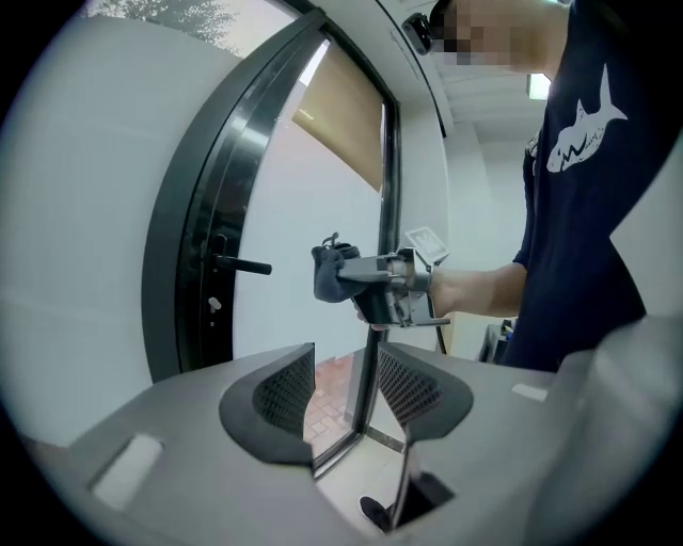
Work out how far the handle located at x=240, y=266 is from the cloth located at x=329, y=270.
A. 10 cm
B. 14 cm
C. 21 cm
C.
depth from camera for the cloth located at x=329, y=270
A. 43 cm
B. 21 cm
B.
Is the handle located at x=240, y=266 less than 20 cm from the camera?
A. No
B. Yes
A.
Figure out whether pixel x=491, y=250 or pixel x=260, y=275 is nearer the camera.
A. pixel x=491, y=250
B. pixel x=260, y=275
B.
What distance is pixel x=478, y=203 from the camera at?
A. 223 cm
B. 155 cm
C. 108 cm
D. 75 cm
C.
How far from pixel x=380, y=128 is pixel x=491, y=250?
A. 123 cm
B. 30 cm
C. 15 cm
D. 61 cm
A.
